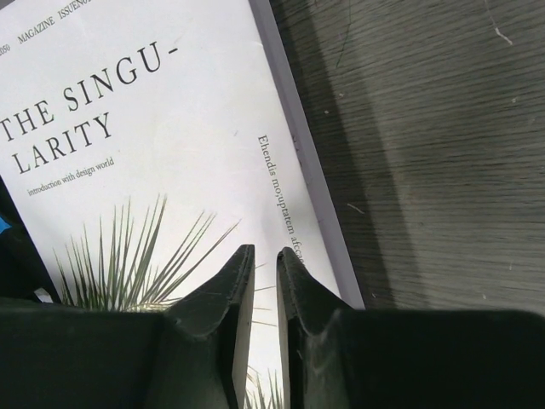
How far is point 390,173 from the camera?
0.560 ft

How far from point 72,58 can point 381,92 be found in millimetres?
148

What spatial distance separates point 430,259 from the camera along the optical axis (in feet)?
0.57

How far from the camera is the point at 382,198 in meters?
0.18

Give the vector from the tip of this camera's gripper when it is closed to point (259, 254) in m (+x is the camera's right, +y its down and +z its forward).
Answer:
(-0.003, 0.004, 0.028)

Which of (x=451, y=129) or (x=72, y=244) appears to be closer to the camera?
(x=451, y=129)

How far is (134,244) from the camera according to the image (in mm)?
202

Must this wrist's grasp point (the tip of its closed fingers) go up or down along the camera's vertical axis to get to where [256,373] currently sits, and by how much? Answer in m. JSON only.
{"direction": "down", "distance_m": 0.070}

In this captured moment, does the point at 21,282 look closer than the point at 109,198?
No

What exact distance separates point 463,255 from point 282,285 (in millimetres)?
95

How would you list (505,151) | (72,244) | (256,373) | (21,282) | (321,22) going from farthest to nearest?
(21,282) → (72,244) → (256,373) → (321,22) → (505,151)

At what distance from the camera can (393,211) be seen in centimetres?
17.7

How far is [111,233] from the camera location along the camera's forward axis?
0.673ft

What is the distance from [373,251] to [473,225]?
5.2 cm

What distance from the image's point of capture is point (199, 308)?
3.24 inches

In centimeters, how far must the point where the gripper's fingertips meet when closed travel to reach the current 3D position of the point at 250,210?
3.0

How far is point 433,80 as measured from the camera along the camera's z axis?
145 millimetres

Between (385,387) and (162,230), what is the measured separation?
177mm

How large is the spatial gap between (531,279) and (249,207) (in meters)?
0.12

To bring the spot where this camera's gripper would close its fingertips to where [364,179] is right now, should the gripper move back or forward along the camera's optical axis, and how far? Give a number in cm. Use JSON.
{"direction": "forward", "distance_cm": 3.2}

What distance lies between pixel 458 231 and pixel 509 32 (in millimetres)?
78

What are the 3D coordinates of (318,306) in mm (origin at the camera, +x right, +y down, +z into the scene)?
(11, 23, 85)

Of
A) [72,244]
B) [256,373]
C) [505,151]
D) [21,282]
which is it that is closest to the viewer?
[505,151]

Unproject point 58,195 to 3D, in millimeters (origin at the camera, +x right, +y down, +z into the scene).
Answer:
(-122, -5, 209)

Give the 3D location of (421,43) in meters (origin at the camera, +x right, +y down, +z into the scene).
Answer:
(0.058, -0.063, 0.143)

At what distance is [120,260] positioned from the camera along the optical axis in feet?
0.68

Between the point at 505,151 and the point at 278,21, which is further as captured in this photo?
the point at 278,21
